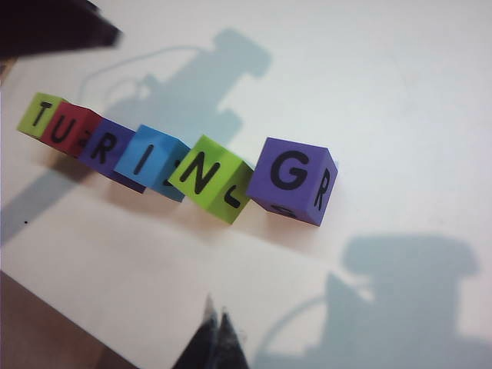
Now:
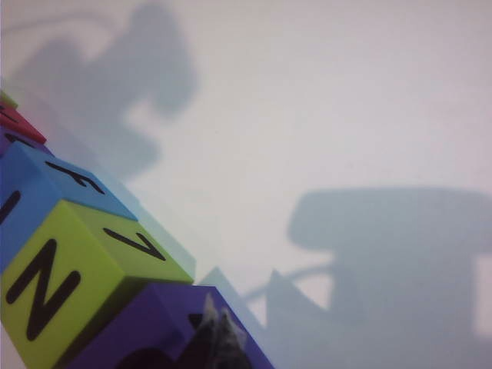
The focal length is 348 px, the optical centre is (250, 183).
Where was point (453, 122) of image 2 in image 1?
[323, 73]
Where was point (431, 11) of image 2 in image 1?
[309, 28]
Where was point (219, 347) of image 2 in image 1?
on the gripper
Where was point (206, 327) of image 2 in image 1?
on the gripper
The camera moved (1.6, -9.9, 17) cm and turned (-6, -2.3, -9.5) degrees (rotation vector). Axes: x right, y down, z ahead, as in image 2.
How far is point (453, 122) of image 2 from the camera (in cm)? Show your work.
Same point in image 1: (323, 73)
Lens distortion: small
Corrected for the turn = (323, 73) rotated by (6, 2.3, 9.5) degrees = (362, 46)
Shift in x = 362 - 453 = -91 px
Pixels from centre = 362 - 250 = 112 px
Depth = (focal length * move right - pixels from centre * move ahead) / shift = (348 * 1.6 - 112 * 17) / (-91) = (556.8 - 1904) / (-91) = -1347.2 / (-91) = 14.8 cm
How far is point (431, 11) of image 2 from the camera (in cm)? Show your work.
Same point in image 1: (309, 28)
Lens distortion: small
Corrected for the turn = (309, 28) rotated by (6, 2.3, 9.5) degrees = (357, -5)
Shift in x = 357 - 431 = -74 px
Pixels from centre = 357 - 250 = 107 px
Depth = (focal length * move right - pixels from centre * move ahead) / shift = (348 * 1.6 - 107 * 17) / (-74) = (556.8 - 1819) / (-74) = -1262.2 / (-74) = 17.1 cm
